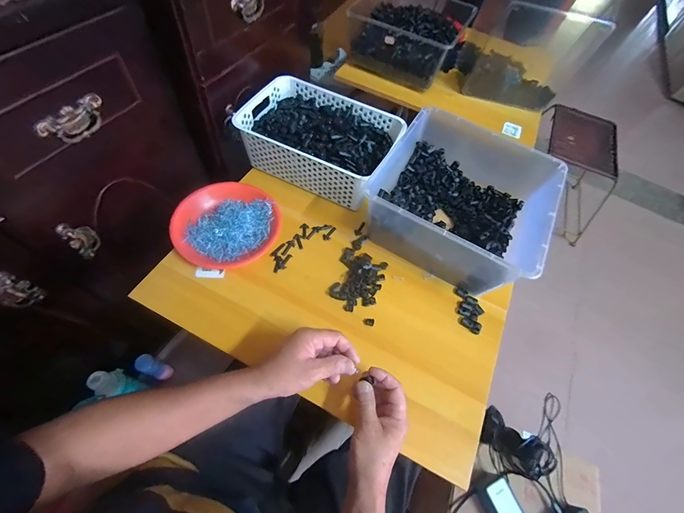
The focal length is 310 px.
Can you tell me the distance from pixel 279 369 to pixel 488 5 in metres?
1.10

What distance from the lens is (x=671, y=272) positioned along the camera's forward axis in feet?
5.13

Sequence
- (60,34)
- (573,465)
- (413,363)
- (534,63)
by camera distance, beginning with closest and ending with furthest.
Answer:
(60,34), (413,363), (573,465), (534,63)

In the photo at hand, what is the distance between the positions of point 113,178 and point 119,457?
422 millimetres

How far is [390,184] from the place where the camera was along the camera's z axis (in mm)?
656

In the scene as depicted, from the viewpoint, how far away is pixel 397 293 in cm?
57.0

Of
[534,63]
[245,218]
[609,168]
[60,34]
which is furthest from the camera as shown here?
[609,168]

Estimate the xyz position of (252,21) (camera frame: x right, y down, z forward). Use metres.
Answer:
(-0.166, -0.433, 0.570)

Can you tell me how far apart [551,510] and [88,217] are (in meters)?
1.05

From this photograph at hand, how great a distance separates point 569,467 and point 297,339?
75.2 centimetres

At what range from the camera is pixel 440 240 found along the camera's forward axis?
57.7cm

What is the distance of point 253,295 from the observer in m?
0.54

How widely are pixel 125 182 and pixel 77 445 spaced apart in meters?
0.41

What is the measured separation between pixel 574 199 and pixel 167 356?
1765mm

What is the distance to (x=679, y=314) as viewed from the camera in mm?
1581

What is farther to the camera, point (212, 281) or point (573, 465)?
point (573, 465)

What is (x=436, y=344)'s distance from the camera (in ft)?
1.78

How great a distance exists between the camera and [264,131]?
0.64 metres

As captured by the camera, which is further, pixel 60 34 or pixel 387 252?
pixel 387 252

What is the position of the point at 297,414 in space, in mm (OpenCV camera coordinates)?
(-117, 415, 816)

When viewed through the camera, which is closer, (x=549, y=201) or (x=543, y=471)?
(x=549, y=201)

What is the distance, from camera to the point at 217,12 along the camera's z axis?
507 millimetres

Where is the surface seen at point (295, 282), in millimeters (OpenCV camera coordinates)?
(-84, 47, 559)
